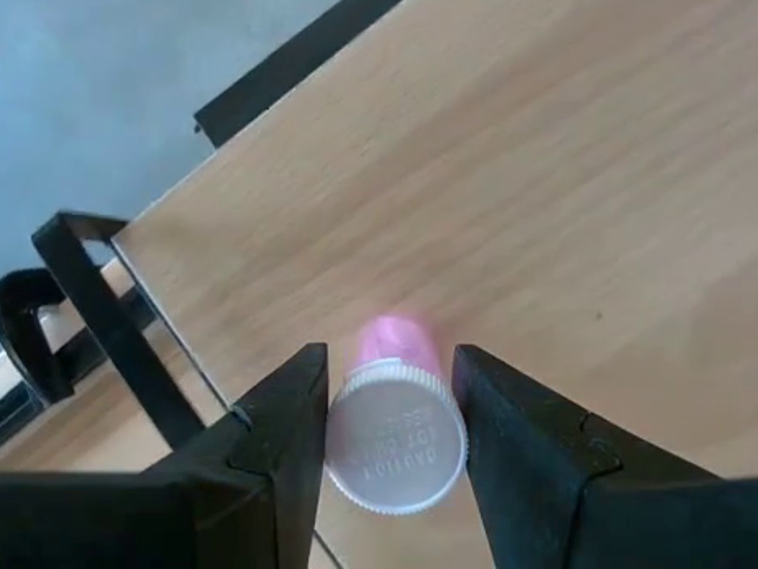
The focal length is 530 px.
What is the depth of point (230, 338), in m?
0.163
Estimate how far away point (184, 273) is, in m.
0.164
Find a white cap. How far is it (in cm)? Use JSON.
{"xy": [397, 436], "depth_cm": 9.3}
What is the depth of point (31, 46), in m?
1.292
